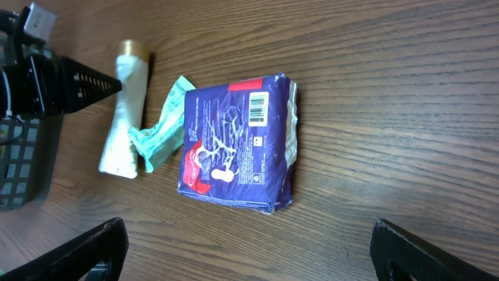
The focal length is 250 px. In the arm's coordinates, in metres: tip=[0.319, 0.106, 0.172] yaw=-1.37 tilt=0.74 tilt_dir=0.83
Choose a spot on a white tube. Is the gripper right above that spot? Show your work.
White tube: at (118, 159)
Spot straight below the gripper: (334, 198)
Offset right in the picture ≈ -0.298 m
Offset up in the picture ≈ 0.046 m
Picture right, in the arm's axes = (cos(yaw), sin(yaw)) = (cos(-1.37), sin(-1.37)) = (0.199, -0.980)
Picture up, in the arm's axes = (-sin(yaw), cos(yaw)) = (0.980, 0.199)
Move = offset right × picture right + offset up × picture up = -0.298 × (0.199, -0.980) + 0.046 × (0.980, 0.199) = (-0.014, 0.301) m
New position = tip + move = (0.319, 0.106) + (-0.014, 0.301) = (0.305, 0.407) m
Distance to move = √((-0.014)² + 0.301²) = 0.301 m
Lined up (within 0.02 m)? 0.301 ≥ 0.02, so no
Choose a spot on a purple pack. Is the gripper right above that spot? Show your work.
Purple pack: at (239, 114)
Spot straight below the gripper: (334, 198)
Offset right in the picture ≈ -0.075 m
Offset up in the picture ≈ 0.083 m
Picture right, in the arm's axes = (cos(yaw), sin(yaw)) = (cos(-1.37), sin(-1.37)) = (0.199, -0.980)
Picture up, in the arm's axes = (-sin(yaw), cos(yaw)) = (0.980, 0.199)
Move = offset right × picture right + offset up × picture up = -0.075 × (0.199, -0.980) + 0.083 × (0.980, 0.199) = (0.066, 0.090) m
New position = tip + move = (0.319, 0.106) + (0.066, 0.090) = (0.385, 0.196) m
Distance to move = √(0.066² + 0.090²) = 0.112 m
Lined up (within 0.02 m)? 0.112 ≥ 0.02, so no
